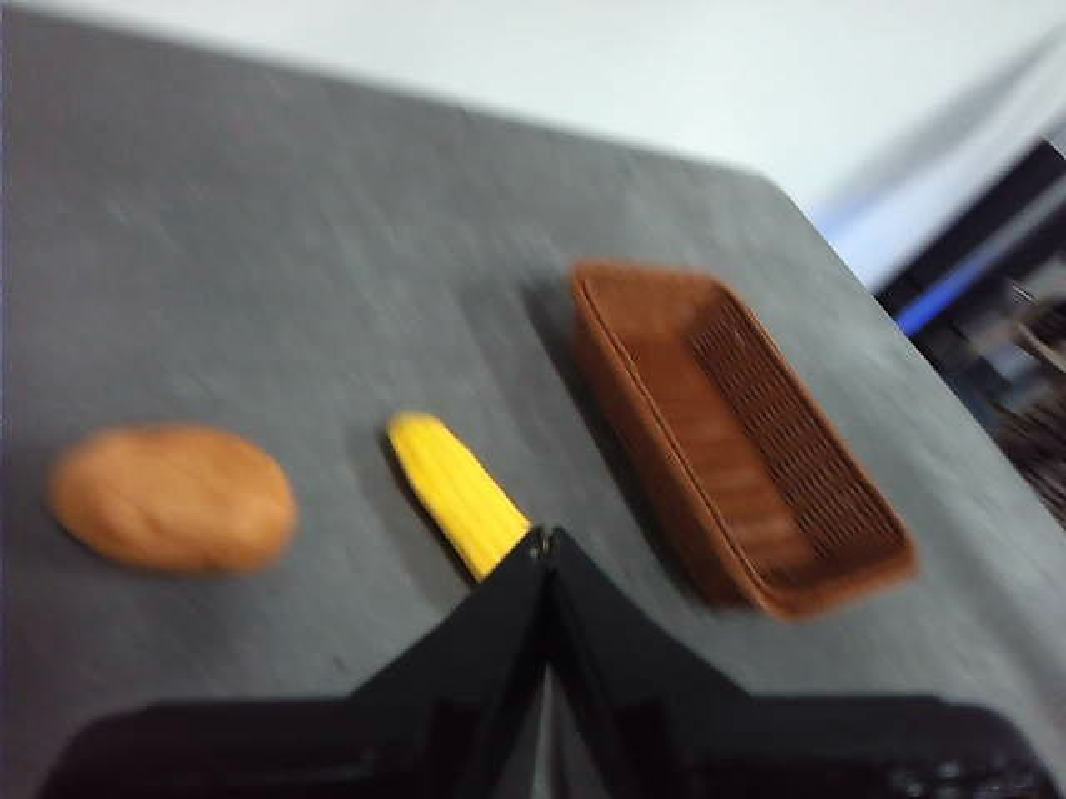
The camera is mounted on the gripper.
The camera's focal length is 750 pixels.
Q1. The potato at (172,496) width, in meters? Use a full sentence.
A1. For the potato at (172,496), the width is 0.064 m.

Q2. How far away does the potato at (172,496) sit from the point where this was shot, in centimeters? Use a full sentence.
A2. The depth of the potato at (172,496) is 30.5 cm.

